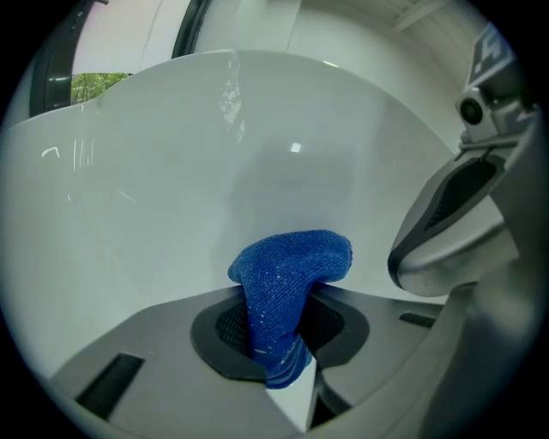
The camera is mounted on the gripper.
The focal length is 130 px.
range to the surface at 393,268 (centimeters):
14.7
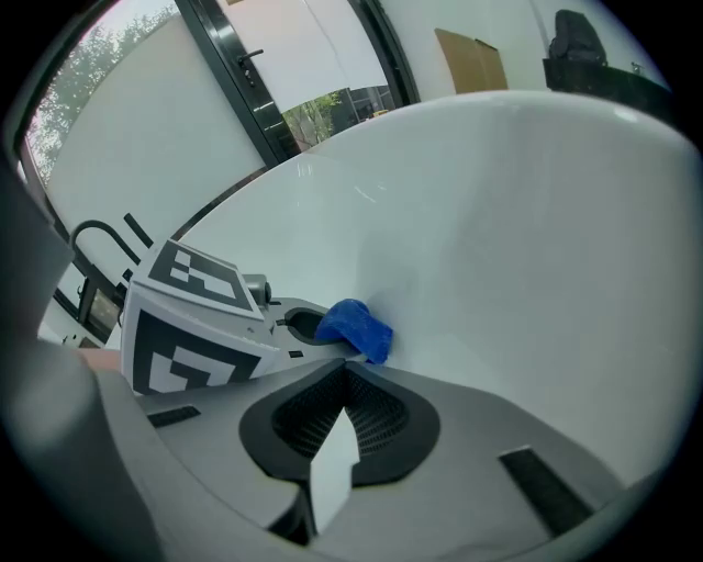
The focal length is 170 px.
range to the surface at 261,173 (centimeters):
71.0
